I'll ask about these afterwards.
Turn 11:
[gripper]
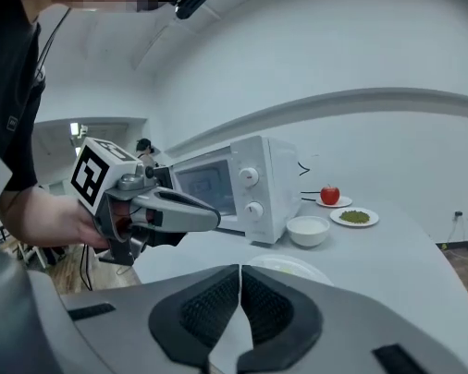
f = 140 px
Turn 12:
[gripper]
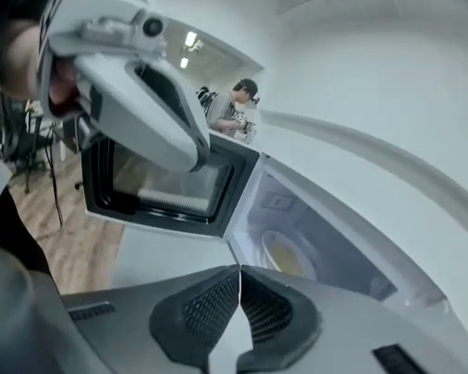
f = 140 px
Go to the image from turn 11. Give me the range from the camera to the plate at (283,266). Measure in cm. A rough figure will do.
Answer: 22
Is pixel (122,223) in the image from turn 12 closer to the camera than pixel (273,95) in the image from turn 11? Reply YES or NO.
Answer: YES
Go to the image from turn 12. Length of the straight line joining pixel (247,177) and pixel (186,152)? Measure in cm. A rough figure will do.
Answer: 23
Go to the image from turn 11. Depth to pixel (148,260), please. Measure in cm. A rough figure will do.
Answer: 33
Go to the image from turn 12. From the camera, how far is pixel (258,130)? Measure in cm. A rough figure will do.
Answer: 220
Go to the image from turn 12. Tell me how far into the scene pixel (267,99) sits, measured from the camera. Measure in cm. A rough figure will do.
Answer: 191
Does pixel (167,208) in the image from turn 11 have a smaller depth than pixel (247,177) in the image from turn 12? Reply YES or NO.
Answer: YES
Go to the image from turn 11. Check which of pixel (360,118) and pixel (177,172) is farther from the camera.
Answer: pixel (360,118)
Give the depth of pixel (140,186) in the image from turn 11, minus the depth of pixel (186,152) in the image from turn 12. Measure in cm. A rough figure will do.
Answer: 9
